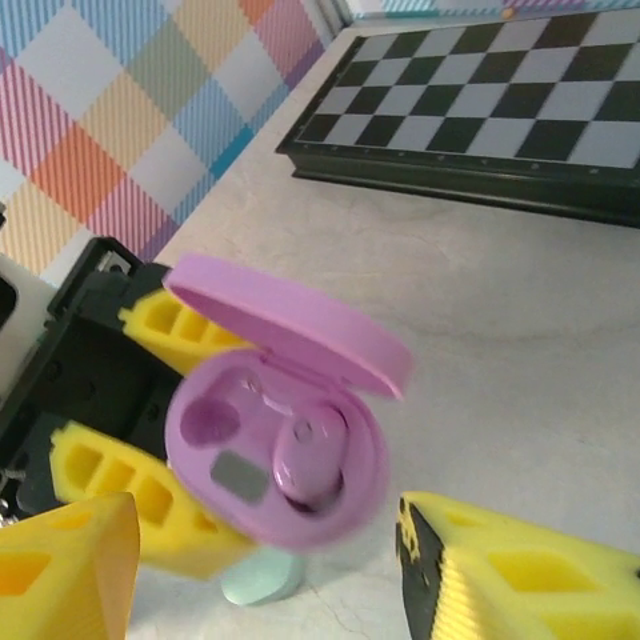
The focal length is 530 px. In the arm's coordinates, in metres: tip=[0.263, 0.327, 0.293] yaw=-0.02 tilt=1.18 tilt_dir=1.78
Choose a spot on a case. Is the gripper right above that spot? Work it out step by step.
Case: pixel (278, 454)
Going straight down, the gripper lands at: (318, 548)
Gap right in the image: about -0.005 m
Gap up in the image: about 0.019 m
Image right, in the arm's axes = (cos(yaw), sin(yaw)) = (cos(-0.02), sin(-0.02)) = (1.000, -0.020)
Image up, in the arm's axes = (-sin(yaw), cos(yaw)) = (0.020, 1.000)
Move = gap right * image right + gap up * image up = -0.005 * (1.000, -0.020) + 0.019 * (0.020, 1.000) = (-0.005, 0.019) m
Target = tip + move = (0.263, 0.327) + (-0.005, 0.019) = (0.258, 0.346) m
Length of the move = sqrt((-0.005)^2 + 0.019^2) = 0.01965 m
Lined up (within 0.02 m)? 0.01965 < 0.02, so yes
